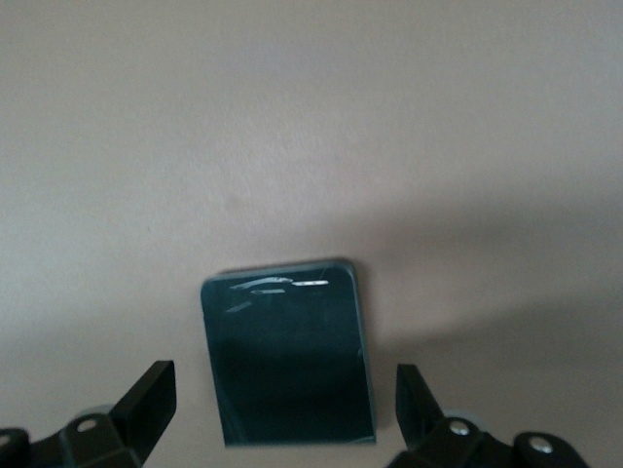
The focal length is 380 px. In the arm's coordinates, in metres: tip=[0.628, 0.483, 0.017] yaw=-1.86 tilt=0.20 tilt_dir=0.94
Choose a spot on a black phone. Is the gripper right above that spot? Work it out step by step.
Black phone: pixel (287, 352)
Going straight down, the gripper lands at: (293, 365)
Offset right in the picture: about -0.003 m
Offset up in the picture: about 0.006 m
Picture right, in the arm's axes = (cos(yaw), sin(yaw)) = (cos(-1.86), sin(-1.86)) = (-0.285, -0.958)
Picture up, in the arm's axes = (-sin(yaw), cos(yaw)) = (0.958, -0.285)
Move = offset right * picture right + offset up * picture up = -0.003 * (-0.285, -0.958) + 0.006 * (0.958, -0.285) = (0.007, 0.001) m
Target = tip + move = (0.628, 0.483) + (0.007, 0.001) = (0.635, 0.484) m
Distance to move = sqrt(0.007^2 + 0.001^2) = 0.007 m
Lined up (within 0.02 m)? 0.007 < 0.02, so yes
